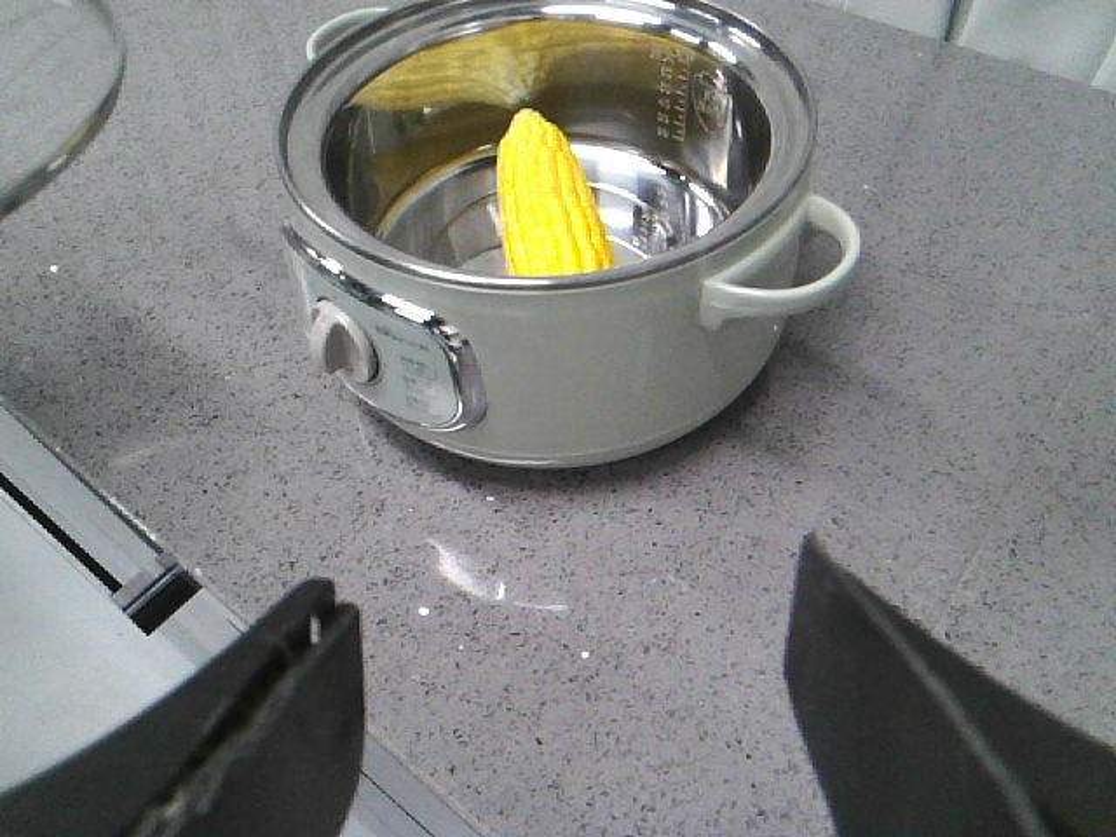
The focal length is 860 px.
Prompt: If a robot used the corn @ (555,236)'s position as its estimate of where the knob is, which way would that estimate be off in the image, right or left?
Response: right

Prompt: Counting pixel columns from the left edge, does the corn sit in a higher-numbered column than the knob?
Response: yes

